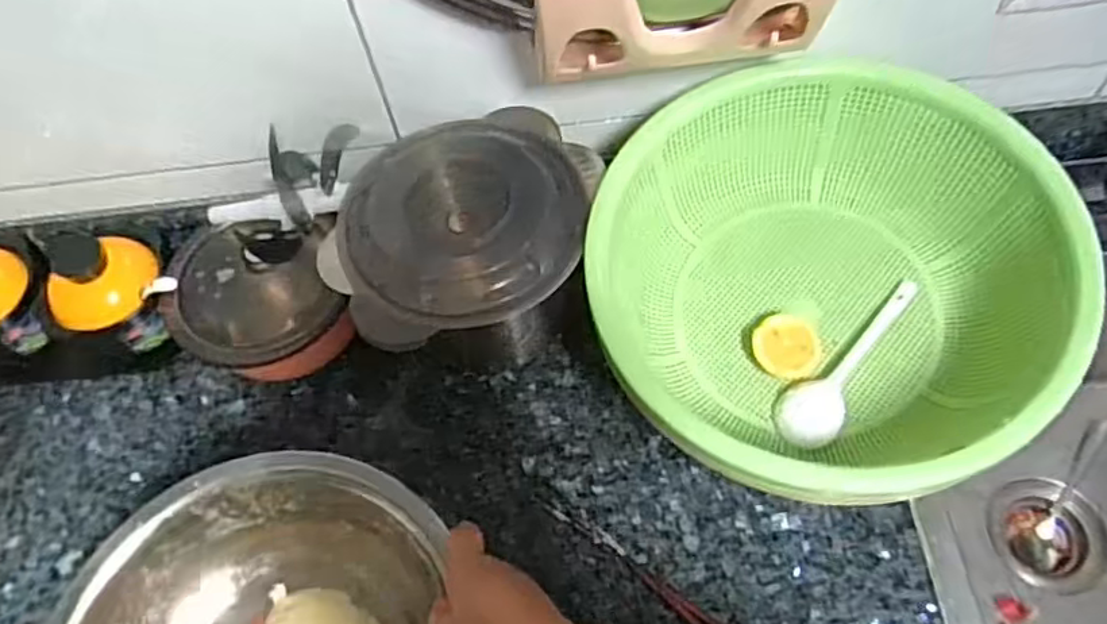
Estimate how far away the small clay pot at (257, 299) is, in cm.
65.2
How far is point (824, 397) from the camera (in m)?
0.584
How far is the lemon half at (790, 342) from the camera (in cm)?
60.0
